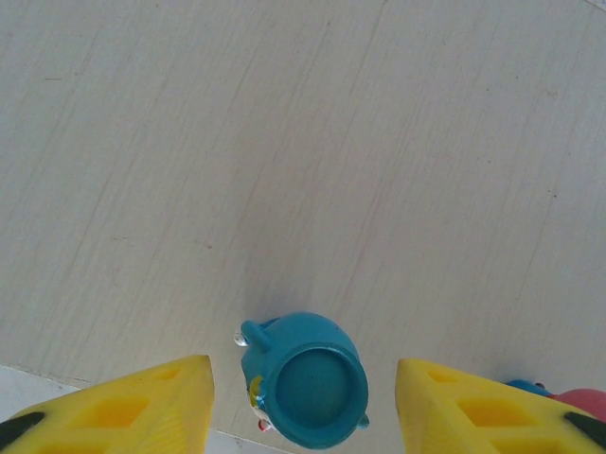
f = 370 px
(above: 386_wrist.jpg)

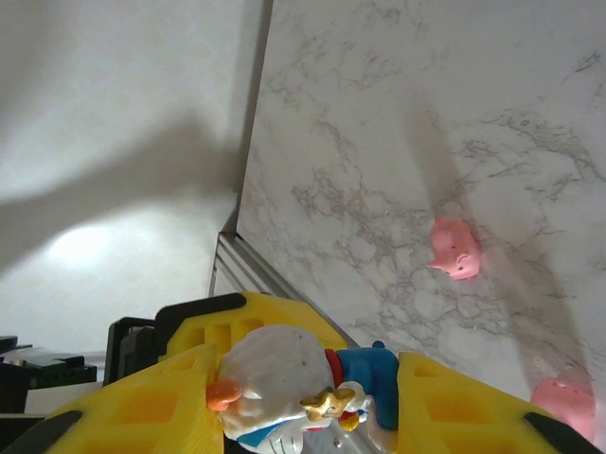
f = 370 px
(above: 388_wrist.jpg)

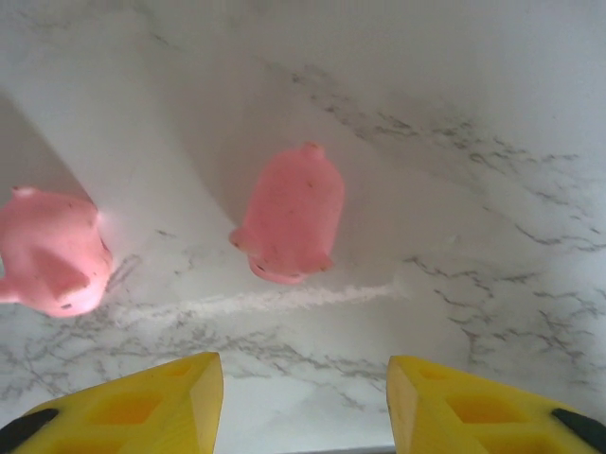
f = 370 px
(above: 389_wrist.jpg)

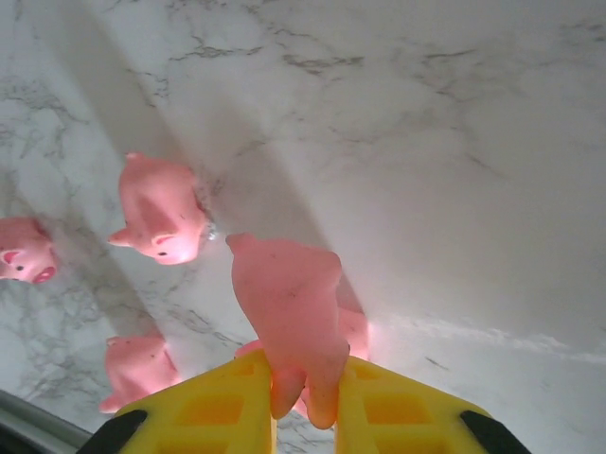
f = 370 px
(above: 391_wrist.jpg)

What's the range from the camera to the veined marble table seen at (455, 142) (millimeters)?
roughly 109 millimetres

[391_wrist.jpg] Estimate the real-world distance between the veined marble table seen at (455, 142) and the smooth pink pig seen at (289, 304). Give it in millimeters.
roughly 69 millimetres

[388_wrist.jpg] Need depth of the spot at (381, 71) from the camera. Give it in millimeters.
roughly 363 millimetres

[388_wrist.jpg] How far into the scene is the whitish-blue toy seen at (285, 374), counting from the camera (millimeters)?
roughly 79 millimetres

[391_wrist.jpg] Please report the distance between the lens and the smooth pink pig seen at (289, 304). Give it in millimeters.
roughly 84 millimetres

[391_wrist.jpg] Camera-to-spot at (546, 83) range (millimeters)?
roughly 95 millimetres

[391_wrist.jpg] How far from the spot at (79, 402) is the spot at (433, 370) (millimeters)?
roughly 258 millimetres

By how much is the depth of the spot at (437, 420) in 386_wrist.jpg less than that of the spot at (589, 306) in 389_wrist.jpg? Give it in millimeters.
76 millimetres

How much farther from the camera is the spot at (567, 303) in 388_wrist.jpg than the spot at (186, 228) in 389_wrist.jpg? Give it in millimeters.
83 millimetres

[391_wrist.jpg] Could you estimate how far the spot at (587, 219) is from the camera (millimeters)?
roughly 97 millimetres

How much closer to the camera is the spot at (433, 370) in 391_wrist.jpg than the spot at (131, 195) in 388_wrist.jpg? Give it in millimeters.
495 millimetres

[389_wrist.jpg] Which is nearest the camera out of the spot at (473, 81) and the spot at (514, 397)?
the spot at (514, 397)

